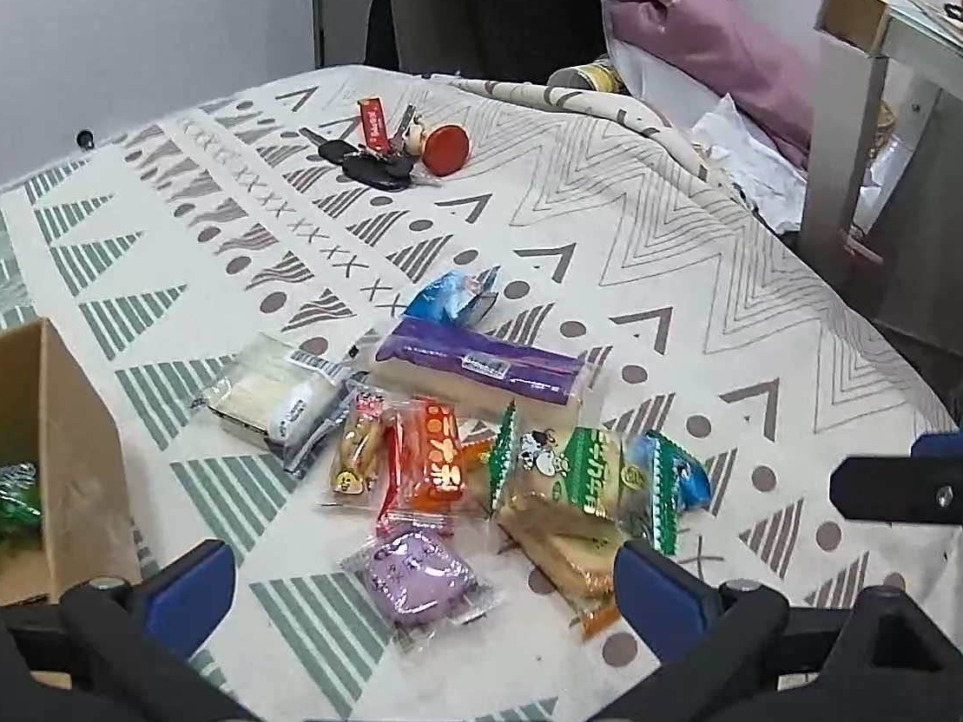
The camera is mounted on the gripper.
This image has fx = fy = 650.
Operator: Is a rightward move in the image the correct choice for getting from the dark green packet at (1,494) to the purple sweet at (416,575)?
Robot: Yes.
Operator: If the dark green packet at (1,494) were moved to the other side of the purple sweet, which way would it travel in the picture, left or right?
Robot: Right.
